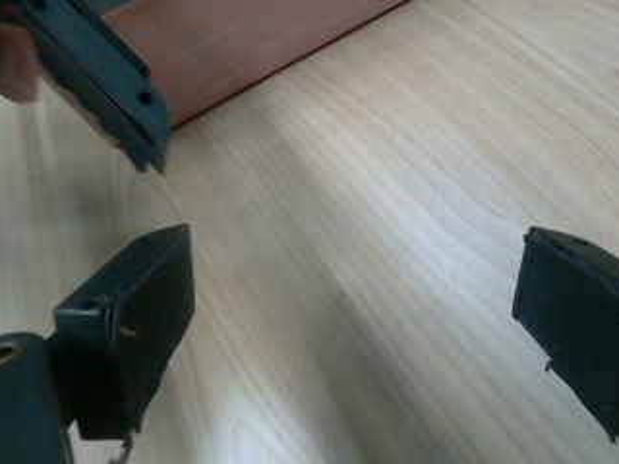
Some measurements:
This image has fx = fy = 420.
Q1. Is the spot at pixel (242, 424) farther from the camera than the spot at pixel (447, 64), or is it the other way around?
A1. the spot at pixel (447, 64)

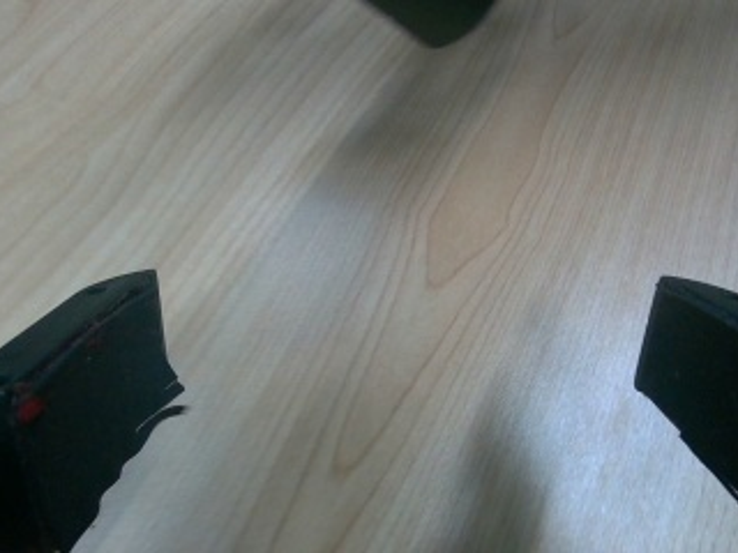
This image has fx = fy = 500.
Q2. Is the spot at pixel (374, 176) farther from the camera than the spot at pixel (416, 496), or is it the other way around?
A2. the spot at pixel (374, 176)

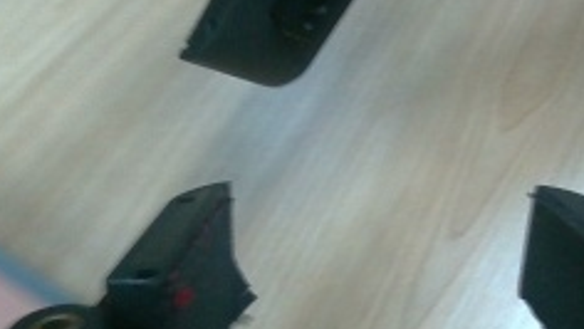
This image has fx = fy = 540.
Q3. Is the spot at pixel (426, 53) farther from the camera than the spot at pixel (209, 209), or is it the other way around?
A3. the spot at pixel (426, 53)

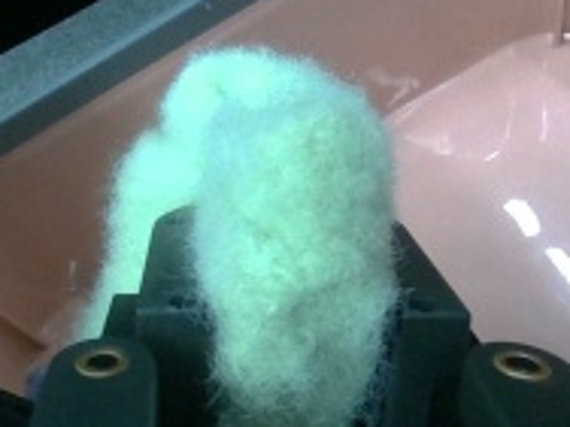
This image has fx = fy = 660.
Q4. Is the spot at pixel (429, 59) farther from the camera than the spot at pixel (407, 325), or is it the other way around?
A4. the spot at pixel (429, 59)

